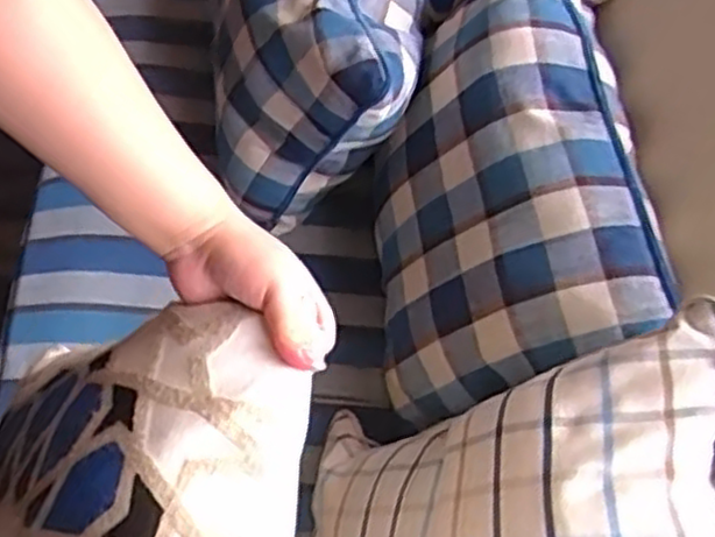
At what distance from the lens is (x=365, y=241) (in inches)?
40.74

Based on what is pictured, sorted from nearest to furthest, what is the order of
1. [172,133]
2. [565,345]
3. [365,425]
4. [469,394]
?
[172,133]
[565,345]
[469,394]
[365,425]

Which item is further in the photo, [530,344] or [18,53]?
[530,344]

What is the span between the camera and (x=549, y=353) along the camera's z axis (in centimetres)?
74.2

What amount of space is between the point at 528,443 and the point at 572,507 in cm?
5.8

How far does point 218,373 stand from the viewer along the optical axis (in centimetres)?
49.4

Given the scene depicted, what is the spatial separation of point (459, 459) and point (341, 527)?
0.159 meters

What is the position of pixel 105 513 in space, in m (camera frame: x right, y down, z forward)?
(-0.145, 0.140, 0.461)

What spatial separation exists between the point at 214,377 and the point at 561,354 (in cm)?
35.0

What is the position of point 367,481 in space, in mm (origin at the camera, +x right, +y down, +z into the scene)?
(6, 199, 792)

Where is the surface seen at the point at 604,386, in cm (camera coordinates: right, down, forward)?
(17.6, 8.4, 63.7)

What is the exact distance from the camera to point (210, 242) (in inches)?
19.69

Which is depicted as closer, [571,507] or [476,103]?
[571,507]

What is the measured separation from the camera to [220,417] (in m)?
0.473

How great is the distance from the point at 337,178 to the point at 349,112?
177 mm

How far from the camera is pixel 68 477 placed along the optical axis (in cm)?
49.1

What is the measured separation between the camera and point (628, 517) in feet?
1.942

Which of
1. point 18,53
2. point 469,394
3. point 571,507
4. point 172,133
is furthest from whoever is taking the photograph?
point 469,394

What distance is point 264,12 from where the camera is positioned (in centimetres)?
86.7

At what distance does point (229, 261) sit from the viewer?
1.638 ft

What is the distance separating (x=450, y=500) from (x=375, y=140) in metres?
0.401

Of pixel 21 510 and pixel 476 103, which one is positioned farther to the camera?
pixel 476 103

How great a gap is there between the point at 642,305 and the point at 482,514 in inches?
8.84
